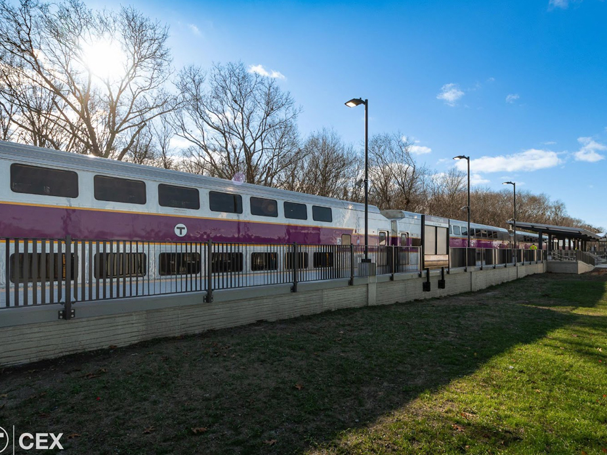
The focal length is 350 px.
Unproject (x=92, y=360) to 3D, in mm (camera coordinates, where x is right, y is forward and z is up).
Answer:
(-3478, 5680, -2198)

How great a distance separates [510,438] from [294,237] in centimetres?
1058

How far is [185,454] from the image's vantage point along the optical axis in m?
3.44

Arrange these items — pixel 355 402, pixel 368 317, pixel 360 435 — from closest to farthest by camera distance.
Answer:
pixel 360 435 < pixel 355 402 < pixel 368 317

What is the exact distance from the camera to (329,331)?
8536 millimetres

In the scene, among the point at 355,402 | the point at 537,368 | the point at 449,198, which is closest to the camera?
the point at 355,402

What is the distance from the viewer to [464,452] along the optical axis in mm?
3615

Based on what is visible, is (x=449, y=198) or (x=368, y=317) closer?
(x=368, y=317)

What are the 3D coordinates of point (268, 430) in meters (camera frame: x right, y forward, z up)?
(-0.39, 3.96, -2.30)

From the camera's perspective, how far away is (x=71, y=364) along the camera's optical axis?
550cm

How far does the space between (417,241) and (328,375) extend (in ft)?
55.7

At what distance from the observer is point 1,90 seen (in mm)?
20328

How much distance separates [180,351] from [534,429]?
5391mm

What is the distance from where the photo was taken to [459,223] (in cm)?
2766

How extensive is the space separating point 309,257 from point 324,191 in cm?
3065

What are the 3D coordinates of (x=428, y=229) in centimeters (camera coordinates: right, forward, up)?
(604, 1720, -8)

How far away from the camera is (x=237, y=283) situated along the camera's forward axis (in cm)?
854

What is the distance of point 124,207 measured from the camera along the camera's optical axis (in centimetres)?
919

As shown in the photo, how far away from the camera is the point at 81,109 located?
2370cm

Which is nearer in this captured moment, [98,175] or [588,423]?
[588,423]

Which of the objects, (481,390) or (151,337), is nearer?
(481,390)

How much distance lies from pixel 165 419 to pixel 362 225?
14.6 m

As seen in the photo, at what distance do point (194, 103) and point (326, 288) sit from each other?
26.8 metres
